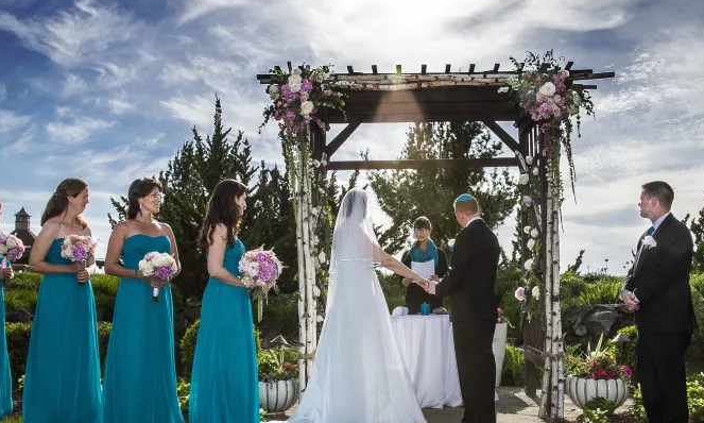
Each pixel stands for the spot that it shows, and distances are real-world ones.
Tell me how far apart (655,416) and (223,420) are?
399cm

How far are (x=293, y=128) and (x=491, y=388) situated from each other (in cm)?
378

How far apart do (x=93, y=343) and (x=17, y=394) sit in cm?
323

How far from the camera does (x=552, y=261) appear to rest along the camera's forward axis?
24.5 feet

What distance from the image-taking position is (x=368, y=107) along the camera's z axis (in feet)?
28.4

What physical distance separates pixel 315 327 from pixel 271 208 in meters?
9.00

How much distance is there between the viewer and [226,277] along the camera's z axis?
5.75 metres

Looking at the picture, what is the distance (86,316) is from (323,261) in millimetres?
2732

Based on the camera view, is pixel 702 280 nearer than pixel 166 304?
No

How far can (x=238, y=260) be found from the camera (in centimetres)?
592

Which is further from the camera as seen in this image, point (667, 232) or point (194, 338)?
point (194, 338)

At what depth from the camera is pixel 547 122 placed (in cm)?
743

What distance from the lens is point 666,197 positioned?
5970 mm

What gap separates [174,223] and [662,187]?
11.8m

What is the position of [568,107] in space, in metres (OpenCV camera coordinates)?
(2.50, -1.19, 7.27)

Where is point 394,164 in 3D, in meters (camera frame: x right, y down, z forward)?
(0.58, -0.64, 8.65)

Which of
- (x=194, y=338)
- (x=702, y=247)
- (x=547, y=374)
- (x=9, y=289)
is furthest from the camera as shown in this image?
(x=702, y=247)

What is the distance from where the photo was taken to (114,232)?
6409 mm

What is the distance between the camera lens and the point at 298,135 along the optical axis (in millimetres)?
7951

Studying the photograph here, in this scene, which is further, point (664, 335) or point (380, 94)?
point (380, 94)

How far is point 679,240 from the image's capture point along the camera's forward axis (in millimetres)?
5720

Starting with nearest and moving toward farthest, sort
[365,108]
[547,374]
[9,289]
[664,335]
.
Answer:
[664,335]
[547,374]
[365,108]
[9,289]

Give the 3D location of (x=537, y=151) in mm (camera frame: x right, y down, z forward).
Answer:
(2317, -748, 7870)
